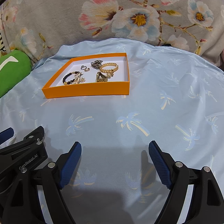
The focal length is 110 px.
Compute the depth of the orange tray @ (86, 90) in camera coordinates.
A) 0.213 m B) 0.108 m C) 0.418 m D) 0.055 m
A
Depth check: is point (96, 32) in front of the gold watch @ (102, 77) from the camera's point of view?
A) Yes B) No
B
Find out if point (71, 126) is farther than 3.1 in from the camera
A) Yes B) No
A
